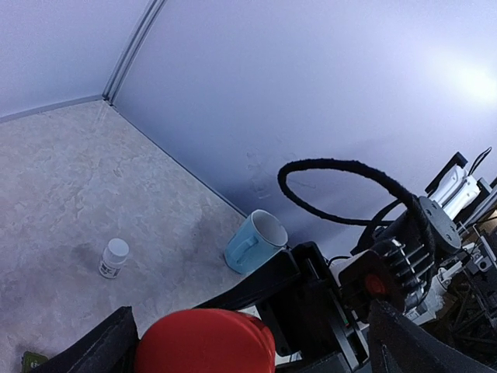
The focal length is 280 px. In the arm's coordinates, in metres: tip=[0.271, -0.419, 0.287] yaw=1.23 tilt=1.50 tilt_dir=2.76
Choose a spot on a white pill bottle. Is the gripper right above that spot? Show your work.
White pill bottle: at (116, 252)
Going straight down, the gripper lands at: (252, 322)
Error right in the image ≈ -0.063 m
Error up in the image ≈ 0.177 m
Image right, in the arm's axes = (cos(yaw), sin(yaw)) = (cos(1.23), sin(1.23)) = (0.334, 0.942)
Image up, in the arm's axes = (-sin(yaw), cos(yaw)) = (-0.942, 0.334)
Move = error right × image right + error up × image up = -0.063 × (0.334, 0.942) + 0.177 × (-0.942, 0.334) = (-0.188, 0.000) m
Target = tip + move = (0.271, -0.419) + (-0.188, 0.000) = (0.083, -0.419) m
Length of the move = √((-0.188)² + 0.000²) = 0.188 m
Lined up (within 0.02 m)? 0.188 ≥ 0.02, so no
